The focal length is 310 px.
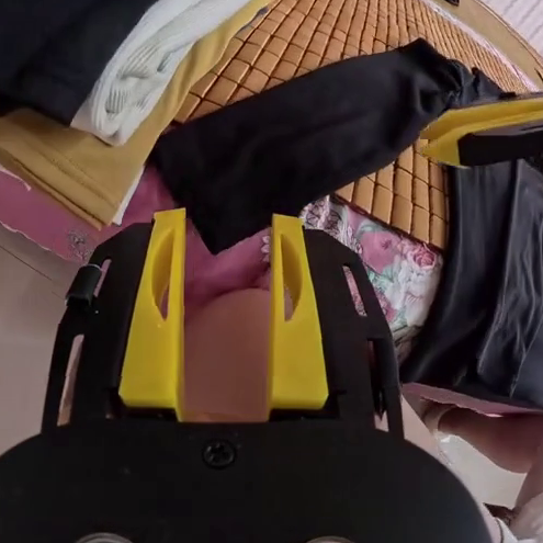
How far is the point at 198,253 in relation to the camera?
25.9 centimetres

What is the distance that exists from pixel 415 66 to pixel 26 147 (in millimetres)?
532

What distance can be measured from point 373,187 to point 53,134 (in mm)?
289

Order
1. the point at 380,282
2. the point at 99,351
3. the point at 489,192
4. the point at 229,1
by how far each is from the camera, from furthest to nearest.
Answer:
1. the point at 489,192
2. the point at 380,282
3. the point at 229,1
4. the point at 99,351

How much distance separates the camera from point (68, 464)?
0.146 feet

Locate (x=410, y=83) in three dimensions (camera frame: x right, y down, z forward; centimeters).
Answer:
(21.6, -26.3, 37.7)

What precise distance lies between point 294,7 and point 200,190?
37.0cm

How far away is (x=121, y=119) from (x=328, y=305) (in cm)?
15.4

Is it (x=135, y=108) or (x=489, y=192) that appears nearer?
(x=135, y=108)

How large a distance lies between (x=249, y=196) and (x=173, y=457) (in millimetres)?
231

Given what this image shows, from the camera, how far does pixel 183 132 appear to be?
0.810 ft

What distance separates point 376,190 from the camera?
0.304 m

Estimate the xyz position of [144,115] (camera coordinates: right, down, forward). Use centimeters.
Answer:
(-8.6, -10.4, 17.9)

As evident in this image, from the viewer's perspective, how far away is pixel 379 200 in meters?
0.302

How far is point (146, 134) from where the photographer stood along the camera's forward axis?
0.642 feet

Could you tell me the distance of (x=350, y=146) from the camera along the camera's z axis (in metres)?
0.300

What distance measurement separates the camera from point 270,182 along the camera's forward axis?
10.54 inches

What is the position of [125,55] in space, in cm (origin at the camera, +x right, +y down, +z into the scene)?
(-6.9, -10.2, 11.2)

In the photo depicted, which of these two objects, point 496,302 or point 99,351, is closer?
point 99,351

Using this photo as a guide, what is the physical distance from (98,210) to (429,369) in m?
0.345

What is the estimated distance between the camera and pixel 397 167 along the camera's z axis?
32.7 centimetres

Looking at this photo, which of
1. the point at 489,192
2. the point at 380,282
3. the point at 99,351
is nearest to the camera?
the point at 99,351
